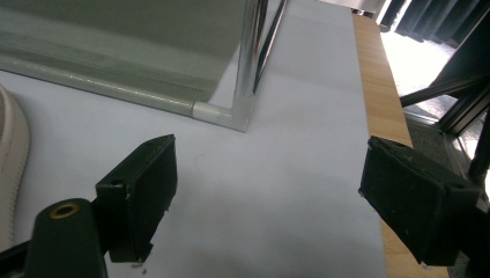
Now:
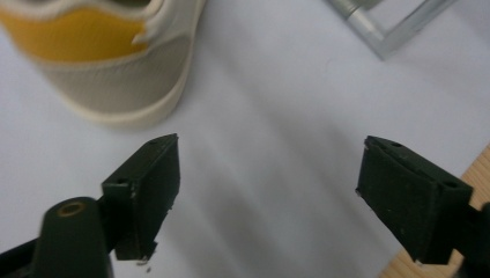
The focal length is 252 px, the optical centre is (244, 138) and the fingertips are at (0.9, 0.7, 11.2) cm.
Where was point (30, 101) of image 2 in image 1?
out of view
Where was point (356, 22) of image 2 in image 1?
[201, 113]
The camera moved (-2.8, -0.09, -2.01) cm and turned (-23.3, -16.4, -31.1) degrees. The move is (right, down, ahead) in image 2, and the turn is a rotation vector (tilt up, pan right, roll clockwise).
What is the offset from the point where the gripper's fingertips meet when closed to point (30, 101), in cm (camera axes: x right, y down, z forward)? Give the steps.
In image 1: out of view, so can't triangulate
Depth by eye ~ 13.1 cm
Right of the camera = (x - centre x) * depth / focal length = (30 - 244) * 13.1 / 252 = -11.1 cm
Down from the camera = (y - centre y) * depth / focal length = (101 - 138) * 13.1 / 252 = -1.9 cm
From the fingertips = (right, down, depth) - fingertips = (-11.1, -1.9, 13.1) - (0.9, 0.7, 11.2) = (-12.0, -2.6, 1.9) cm
Would the fingertips close on that exact spot? no
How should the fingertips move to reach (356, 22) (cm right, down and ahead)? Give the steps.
In image 1: (201, 113)
Lens distortion: small
With the camera's turn undone = (201, 113) rotated by (23.3, 16.4, 31.1) degrees = (323, 2)
Disparity in x = 323 - 356 = -33 px
Pixels from centre = 323 - 244 = 79 px
Depth = (focal length * move right - pixels from centre * move ahead) / disparity = (252 * (-2.8) - 79 * (-2.01)) / (-33) = (-705.6 - (-158.79)) / (-33) = -546.81 / (-33) = 16.6 cm
Right of the camera = (x - centre x) * depth / focal length = (356 - 244) * 16.6 / 252 = 7.4 cm
Down from the camera = (y - centre y) * depth / focal length = (22 - 138) * 16.6 / 252 = -7.6 cm
From the fingertips = (right, down, depth) - fingertips = (7.4, -7.6, 16.6) - (0.9, 0.7, 11.2) = (6.5, -8.3, 5.4) cm
Would the fingertips close on that exact spot? no
